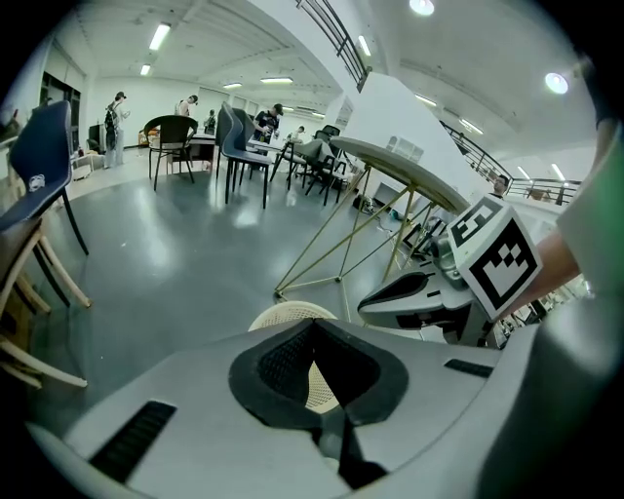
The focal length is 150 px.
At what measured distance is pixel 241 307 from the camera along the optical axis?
0.587m

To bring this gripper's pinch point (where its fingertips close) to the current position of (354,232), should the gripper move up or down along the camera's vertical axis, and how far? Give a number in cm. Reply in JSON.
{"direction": "up", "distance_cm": 9.2}

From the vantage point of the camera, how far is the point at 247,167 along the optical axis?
2367mm

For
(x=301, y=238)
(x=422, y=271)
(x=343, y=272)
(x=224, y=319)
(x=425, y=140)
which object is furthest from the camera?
(x=425, y=140)

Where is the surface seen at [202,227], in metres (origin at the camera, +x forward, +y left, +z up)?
(0.870, 0.754, 0.131)

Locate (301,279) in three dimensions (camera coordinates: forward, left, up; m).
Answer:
(0.846, 0.062, -0.191)

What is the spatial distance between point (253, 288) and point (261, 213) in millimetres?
796

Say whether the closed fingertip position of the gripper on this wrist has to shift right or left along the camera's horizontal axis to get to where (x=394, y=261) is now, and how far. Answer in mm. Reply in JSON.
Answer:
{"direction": "right", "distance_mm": 886}

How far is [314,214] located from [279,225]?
0.567 m

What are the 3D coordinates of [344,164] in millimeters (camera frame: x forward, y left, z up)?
(2152, -517, 1323)

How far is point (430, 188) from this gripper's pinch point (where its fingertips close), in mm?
297

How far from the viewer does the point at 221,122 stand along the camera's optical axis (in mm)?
786

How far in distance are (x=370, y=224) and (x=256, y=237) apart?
5.749 ft

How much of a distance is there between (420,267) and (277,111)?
3.578 m

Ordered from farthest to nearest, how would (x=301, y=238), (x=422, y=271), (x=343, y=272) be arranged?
(x=301, y=238) > (x=343, y=272) > (x=422, y=271)

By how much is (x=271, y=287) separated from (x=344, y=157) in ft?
11.049

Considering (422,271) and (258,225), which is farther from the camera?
(258,225)

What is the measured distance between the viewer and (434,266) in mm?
152

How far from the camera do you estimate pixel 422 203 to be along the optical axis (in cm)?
171.1

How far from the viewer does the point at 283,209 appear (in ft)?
4.935

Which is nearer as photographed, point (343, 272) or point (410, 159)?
point (343, 272)

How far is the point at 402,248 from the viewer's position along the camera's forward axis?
194.4cm

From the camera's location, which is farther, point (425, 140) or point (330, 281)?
point (425, 140)

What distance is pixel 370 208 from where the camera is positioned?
2.543 meters

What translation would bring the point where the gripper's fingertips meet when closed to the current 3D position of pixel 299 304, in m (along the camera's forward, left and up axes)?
(0.297, 0.044, -0.114)

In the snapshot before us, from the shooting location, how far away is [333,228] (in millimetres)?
1559

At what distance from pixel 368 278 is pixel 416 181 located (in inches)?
37.17
